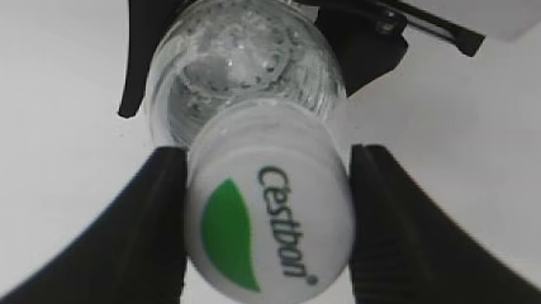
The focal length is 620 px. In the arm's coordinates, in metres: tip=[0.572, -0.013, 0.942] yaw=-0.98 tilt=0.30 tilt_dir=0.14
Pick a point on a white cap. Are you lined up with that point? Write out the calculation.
White cap: pixel (269, 214)
Going straight down, the gripper lands at: (271, 194)
Offset right in the image ≈ -0.003 m
Offset up in the image ≈ 0.003 m
Image right, in the arm's axes = (cos(yaw), sin(yaw)) = (cos(-0.98), sin(-0.98)) = (0.557, -0.830)
Image up, in the arm's axes = (-sin(yaw), cos(yaw)) = (0.830, 0.557)
Move = offset right × image right + offset up × image up = -0.003 × (0.557, -0.830) + 0.003 × (0.830, 0.557) = (0.001, 0.004) m
Target = tip + move = (0.572, -0.013) + (0.001, 0.004) = (0.573, -0.009) m
Distance to move = √(0.001² + 0.004²) = 0.004 m
Lined up (within 0.02 m)? 0.004 < 0.02, so yes
